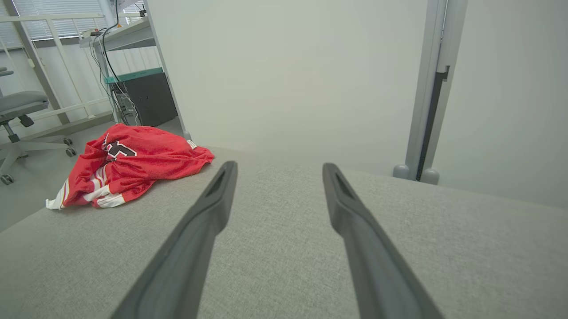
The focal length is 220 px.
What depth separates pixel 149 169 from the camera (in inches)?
14.81

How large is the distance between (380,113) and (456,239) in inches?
16.02

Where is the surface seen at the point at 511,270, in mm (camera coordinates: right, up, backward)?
(209, -104, -184)

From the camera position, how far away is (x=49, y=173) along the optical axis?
1.391 m

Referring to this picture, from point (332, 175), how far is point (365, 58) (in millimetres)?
536

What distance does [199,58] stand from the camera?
2.681 feet

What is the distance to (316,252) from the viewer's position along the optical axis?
0.739ft

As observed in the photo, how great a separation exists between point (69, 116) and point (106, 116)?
0.331 metres

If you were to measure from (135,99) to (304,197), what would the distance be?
6.525 ft

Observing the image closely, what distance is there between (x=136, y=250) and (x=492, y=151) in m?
0.697

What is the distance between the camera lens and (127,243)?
27.0cm

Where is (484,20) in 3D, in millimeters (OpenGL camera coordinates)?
(385, 262, -390)

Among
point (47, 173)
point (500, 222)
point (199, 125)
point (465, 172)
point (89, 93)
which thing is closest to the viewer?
point (500, 222)

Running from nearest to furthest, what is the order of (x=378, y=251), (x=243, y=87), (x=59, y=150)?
(x=378, y=251)
(x=243, y=87)
(x=59, y=150)

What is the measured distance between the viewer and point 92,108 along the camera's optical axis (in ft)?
7.643

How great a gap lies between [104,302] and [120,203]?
0.575 feet

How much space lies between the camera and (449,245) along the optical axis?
0.713 feet

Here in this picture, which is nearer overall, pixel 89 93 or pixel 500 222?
pixel 500 222

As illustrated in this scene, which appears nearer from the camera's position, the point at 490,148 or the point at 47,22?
the point at 490,148

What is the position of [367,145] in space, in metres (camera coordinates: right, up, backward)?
(0.245, 0.034, -0.623)

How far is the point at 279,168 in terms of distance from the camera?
418mm

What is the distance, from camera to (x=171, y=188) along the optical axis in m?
0.374

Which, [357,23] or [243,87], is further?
[243,87]
